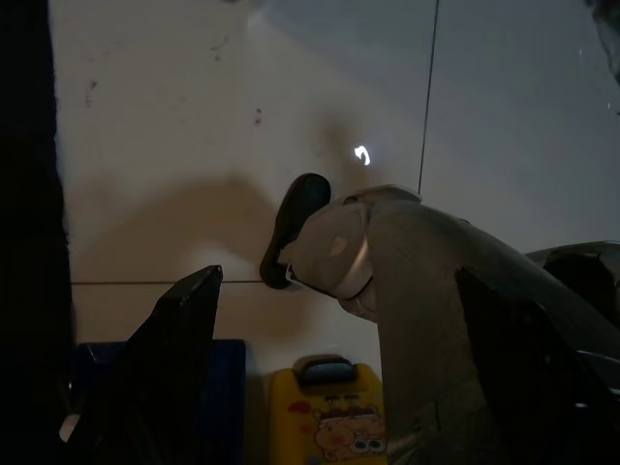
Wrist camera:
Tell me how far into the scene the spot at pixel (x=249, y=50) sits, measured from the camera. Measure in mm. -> 540mm
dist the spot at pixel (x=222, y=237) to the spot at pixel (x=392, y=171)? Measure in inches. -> 11.0in
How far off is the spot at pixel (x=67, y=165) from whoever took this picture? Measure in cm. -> 51.1cm
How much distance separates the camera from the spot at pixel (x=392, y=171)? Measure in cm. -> 60.9cm
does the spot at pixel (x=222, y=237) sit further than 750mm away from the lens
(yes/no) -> no
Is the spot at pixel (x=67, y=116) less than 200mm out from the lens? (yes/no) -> no
